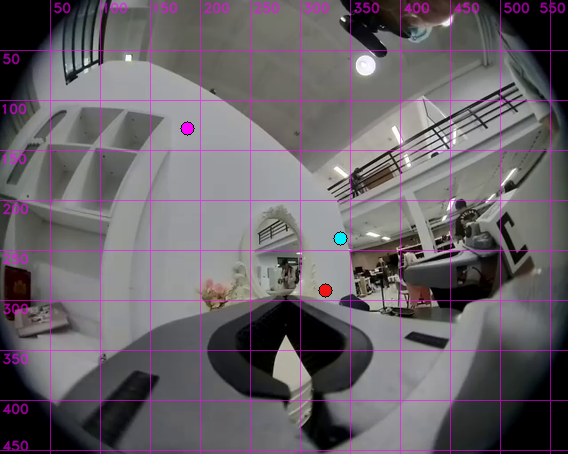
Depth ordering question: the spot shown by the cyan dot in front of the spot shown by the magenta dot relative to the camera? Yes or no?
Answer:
no
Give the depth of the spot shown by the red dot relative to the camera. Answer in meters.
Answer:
It's about 1.06 metres away.
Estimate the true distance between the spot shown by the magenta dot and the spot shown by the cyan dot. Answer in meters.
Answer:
Approximately 1.88 metres.
